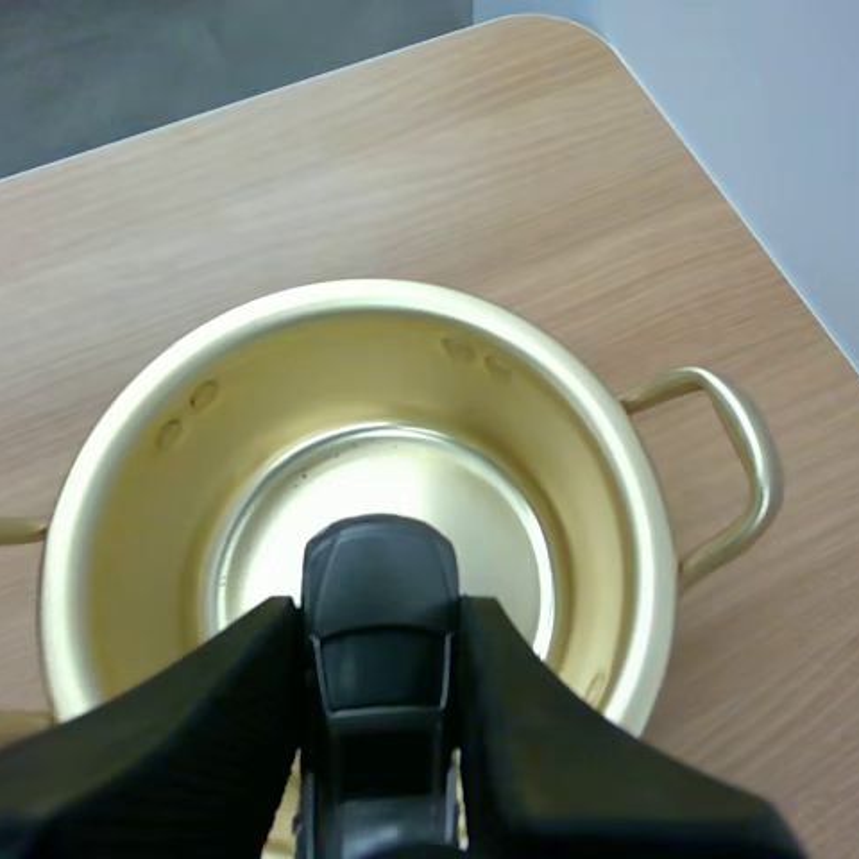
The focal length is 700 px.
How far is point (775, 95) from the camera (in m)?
0.263
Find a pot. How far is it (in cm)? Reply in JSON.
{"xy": [324, 403], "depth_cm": 23.5}
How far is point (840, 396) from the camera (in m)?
0.278
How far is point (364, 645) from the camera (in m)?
0.106
